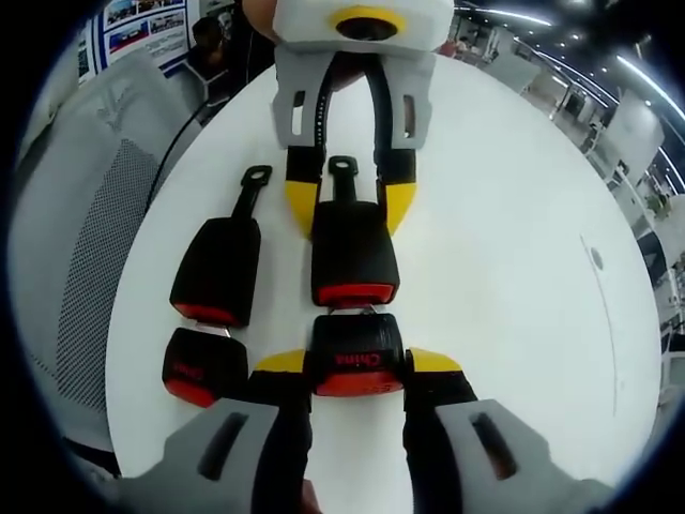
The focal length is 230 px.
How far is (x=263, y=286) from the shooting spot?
6.26 inches

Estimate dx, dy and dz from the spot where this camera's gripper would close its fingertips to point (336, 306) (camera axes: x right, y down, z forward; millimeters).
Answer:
(-11, -31, 13)

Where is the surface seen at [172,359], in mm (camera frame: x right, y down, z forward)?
(-102, 59, 93)

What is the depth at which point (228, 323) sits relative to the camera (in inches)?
4.73

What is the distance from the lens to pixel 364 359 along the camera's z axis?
109 mm

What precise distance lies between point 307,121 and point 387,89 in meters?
0.050

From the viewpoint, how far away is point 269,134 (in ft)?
0.847

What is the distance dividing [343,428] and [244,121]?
1.265 ft

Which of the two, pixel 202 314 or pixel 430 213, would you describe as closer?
pixel 202 314

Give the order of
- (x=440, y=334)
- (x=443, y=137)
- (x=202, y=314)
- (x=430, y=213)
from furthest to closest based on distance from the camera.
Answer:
(x=443, y=137), (x=430, y=213), (x=440, y=334), (x=202, y=314)

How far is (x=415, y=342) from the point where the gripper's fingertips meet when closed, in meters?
0.045

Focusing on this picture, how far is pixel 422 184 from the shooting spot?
20.6 centimetres

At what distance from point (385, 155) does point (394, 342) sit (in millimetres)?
109

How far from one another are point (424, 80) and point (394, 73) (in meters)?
0.018

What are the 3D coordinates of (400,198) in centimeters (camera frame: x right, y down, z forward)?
(3.5, -3.9, 14.6)

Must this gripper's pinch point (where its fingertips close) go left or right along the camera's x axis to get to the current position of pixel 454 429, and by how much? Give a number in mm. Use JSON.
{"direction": "right", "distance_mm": 26}

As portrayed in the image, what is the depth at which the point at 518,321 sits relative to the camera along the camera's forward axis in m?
0.150

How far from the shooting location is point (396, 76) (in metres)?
0.096

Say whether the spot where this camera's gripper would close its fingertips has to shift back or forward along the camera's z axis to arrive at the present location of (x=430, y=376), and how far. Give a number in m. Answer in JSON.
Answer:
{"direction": "back", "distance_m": 0.045}

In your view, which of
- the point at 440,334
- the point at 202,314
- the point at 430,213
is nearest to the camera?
the point at 202,314

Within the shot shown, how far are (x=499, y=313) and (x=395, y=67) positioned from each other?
19.1 centimetres

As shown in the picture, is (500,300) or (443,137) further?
(443,137)

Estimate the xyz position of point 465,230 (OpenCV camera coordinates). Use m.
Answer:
(0.105, -0.024, 0.184)

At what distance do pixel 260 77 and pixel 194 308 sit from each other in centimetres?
53.4

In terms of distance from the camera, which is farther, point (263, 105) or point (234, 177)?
point (263, 105)

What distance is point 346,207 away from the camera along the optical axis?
15.6 centimetres

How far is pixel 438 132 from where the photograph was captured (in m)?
0.260
